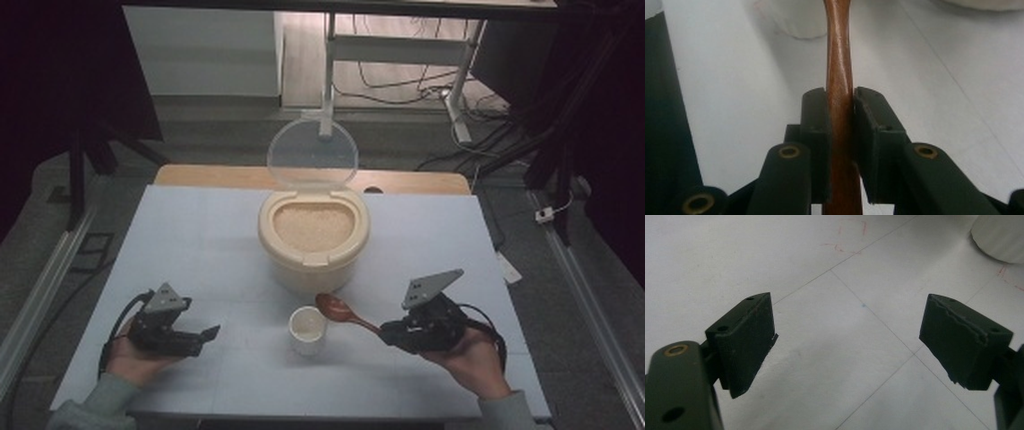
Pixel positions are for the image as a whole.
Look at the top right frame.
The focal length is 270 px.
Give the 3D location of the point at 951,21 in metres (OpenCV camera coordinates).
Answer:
(0.095, -0.071, 0.220)

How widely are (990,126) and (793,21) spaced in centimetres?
15.9

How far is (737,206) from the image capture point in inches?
2.47

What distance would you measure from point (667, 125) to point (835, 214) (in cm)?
27.6

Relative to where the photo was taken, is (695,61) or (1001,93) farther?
(695,61)

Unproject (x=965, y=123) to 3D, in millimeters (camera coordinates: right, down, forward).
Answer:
(92, 10, 194)

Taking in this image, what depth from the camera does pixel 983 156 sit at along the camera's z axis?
186mm

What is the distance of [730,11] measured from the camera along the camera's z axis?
0.237 meters

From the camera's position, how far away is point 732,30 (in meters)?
0.230

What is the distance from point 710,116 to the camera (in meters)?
0.205

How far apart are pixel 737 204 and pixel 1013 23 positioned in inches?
9.55

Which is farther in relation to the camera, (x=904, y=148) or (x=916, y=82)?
(x=916, y=82)

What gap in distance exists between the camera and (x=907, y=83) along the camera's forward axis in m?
0.205

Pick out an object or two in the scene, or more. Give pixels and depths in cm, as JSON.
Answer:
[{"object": "brown wooden spoon", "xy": [838, 21], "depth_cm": 10.1}]

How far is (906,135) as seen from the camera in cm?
7.5

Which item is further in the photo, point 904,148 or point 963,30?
point 963,30

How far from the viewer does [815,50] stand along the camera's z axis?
0.218 metres

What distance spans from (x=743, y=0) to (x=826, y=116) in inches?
8.10
